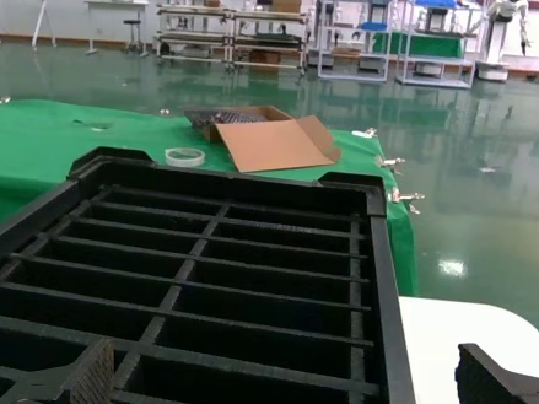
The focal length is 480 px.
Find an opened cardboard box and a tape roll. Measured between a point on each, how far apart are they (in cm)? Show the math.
Opened cardboard box: pixel (270, 143), depth ≈ 109.4 cm
Tape roll: pixel (184, 157), depth ≈ 108.4 cm
Offset across the image ≈ 19.6 cm
Depth offset = 109.4 − 108.4 = 1.0 cm
Distance = √(offset across the image² + depth offset²) = √(19.6² + 1.0²) = 19.6 cm
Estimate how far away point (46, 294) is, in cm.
36.6
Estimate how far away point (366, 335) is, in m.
0.339
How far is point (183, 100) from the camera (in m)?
4.608
